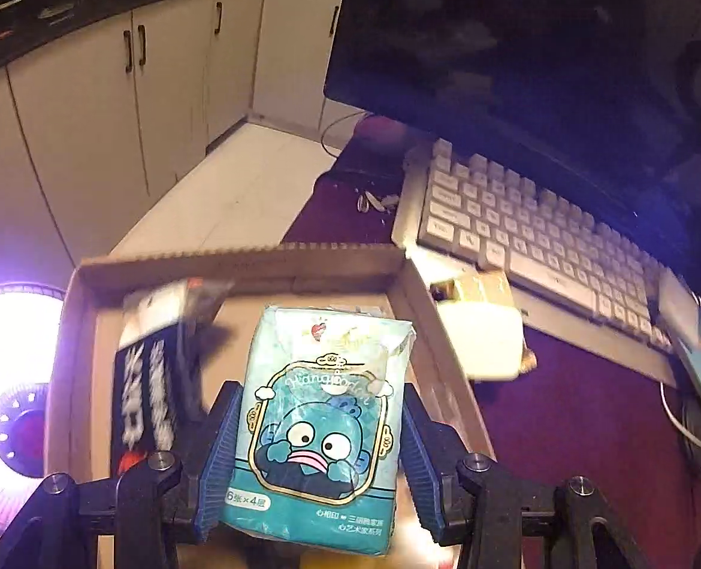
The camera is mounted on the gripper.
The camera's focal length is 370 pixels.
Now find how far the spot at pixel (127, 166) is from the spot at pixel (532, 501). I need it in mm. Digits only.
1191

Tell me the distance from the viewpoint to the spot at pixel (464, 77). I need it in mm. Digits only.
273

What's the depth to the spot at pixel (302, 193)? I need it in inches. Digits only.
54.7

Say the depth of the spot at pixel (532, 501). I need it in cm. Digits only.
6.8

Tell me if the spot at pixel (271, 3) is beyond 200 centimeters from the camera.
no

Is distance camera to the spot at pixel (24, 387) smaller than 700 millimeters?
yes

